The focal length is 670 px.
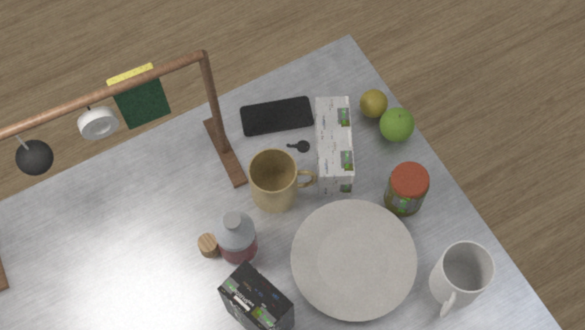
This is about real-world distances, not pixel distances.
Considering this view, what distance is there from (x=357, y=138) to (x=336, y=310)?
0.351m

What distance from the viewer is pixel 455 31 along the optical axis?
2233mm

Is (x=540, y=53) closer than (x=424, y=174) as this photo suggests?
No

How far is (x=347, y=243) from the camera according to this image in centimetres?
124.0

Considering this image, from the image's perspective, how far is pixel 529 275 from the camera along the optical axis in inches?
74.31

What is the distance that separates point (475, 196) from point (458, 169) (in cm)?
9.6

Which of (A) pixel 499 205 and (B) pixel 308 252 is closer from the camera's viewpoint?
(B) pixel 308 252

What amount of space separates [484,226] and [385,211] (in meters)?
0.188

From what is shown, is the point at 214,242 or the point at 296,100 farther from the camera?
the point at 296,100

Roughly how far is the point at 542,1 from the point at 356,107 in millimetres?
1241

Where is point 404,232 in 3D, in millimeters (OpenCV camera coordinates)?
(205, 123, 1230)

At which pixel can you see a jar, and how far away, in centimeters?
[407, 189], 117.5 centimeters

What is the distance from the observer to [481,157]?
2040 mm

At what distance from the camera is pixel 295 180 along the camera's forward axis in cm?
119.8

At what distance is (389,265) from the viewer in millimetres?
1221

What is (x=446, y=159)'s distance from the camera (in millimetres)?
2039

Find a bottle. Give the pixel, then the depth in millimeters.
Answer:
(236, 237), 1116 millimeters

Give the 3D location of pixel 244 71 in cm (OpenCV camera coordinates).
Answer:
(-15.4, -30.4, 217.8)

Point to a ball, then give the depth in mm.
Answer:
[34,157], 1016 mm

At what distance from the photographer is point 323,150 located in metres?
1.218
